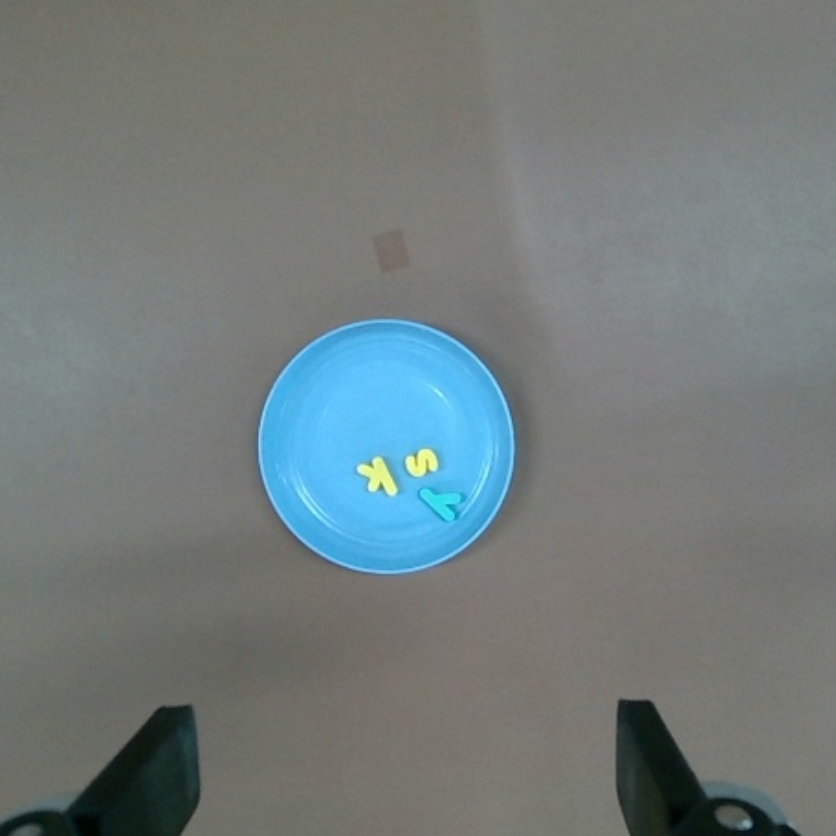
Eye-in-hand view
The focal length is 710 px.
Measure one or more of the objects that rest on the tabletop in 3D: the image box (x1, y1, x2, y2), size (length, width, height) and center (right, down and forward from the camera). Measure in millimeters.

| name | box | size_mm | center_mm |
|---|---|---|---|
| blue plate | [258, 319, 515, 574] | [193, 193, 19] | [-24, 24, 564] |

